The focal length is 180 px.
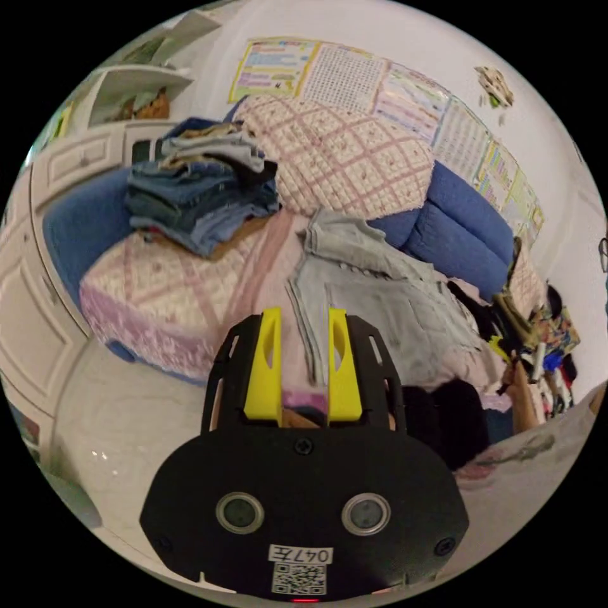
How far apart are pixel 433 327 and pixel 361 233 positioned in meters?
0.654

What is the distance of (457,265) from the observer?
3.377 feet

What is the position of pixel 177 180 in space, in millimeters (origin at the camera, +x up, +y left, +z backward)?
(372, 372, -351)

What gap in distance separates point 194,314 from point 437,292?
3.680 feet

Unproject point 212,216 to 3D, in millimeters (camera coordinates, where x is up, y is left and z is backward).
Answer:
(309, 313, -499)

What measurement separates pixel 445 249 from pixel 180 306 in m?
1.490

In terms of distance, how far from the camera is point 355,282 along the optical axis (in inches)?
25.58

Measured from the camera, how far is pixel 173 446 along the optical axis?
0.587 meters

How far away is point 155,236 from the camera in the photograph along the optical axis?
499mm

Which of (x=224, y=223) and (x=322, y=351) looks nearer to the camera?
(x=322, y=351)

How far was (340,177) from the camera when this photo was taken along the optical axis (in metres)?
0.802

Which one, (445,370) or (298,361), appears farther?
(445,370)

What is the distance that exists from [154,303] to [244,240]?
1.384 ft

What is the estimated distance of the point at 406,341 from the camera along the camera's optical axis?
514mm

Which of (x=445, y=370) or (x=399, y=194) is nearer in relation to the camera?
(x=445, y=370)

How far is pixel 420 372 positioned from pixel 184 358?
0.659 meters

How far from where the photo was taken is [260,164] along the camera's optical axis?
55.3 centimetres

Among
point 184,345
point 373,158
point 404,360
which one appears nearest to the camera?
point 184,345

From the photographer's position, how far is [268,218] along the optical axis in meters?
0.821

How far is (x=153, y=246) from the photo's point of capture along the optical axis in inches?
19.47

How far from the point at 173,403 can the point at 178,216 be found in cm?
93.1

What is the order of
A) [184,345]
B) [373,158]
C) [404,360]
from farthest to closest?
[373,158], [404,360], [184,345]

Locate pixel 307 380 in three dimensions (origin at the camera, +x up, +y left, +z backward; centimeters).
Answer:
(-15.7, -0.2, -38.3)
